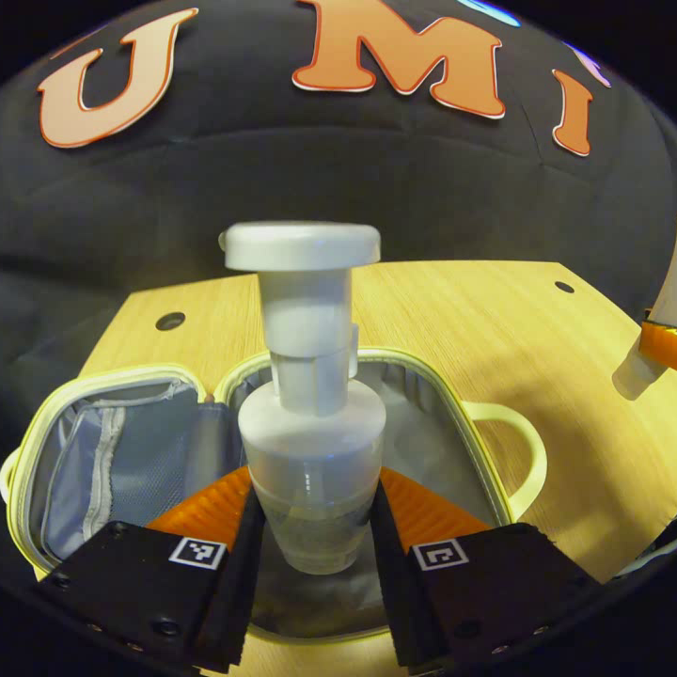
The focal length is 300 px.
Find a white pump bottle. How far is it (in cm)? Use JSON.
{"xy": [312, 415], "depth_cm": 8.7}
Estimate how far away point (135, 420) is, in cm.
26.5
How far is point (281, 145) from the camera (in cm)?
38.1
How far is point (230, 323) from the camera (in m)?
0.485
